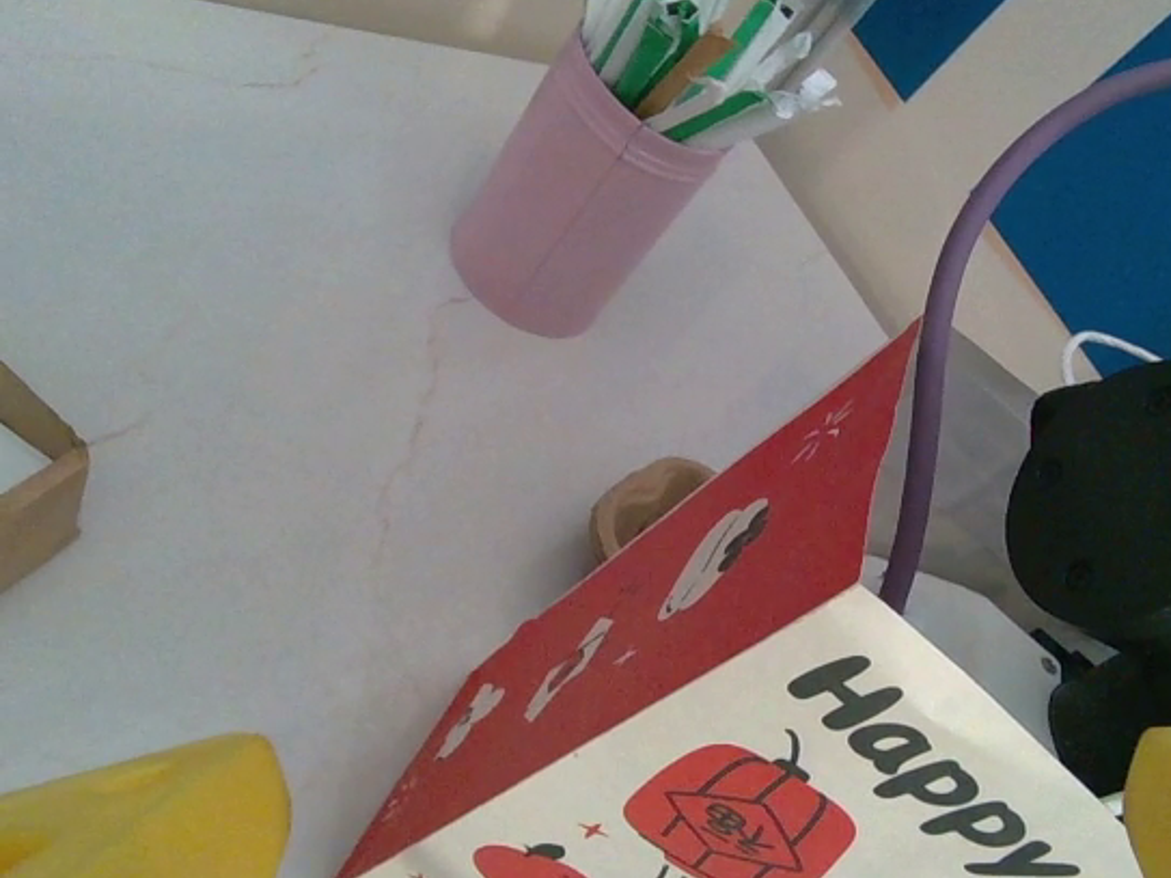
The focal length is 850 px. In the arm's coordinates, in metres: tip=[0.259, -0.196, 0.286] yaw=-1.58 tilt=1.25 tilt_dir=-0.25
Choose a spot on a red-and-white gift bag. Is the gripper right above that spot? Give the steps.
Red-and-white gift bag: at (717, 771)
Going straight down, the gripper lands: below the image
Error right in the image ≈ 0.056 m
Error up in the image ≈ 0.036 m
Image right, in the arm's axes = (cos(yaw), sin(yaw)) = (cos(-1.58), sin(-1.58)) = (-0.009, -1.000)
Image up, in the arm's axes = (-sin(yaw), cos(yaw)) = (1.000, -0.009)
Move = error right × image right + error up × image up = 0.056 × (-0.009, -1.000) + 0.036 × (1.000, -0.009) = (0.035, -0.056) m
Target = tip + move = (0.259, -0.196) + (0.035, -0.056) = (0.294, -0.252) m
Distance to move = √(0.035² + (-0.056)²) = 0.066 m
Lined up (within 0.02 m)? 0.066 ≥ 0.02, so no
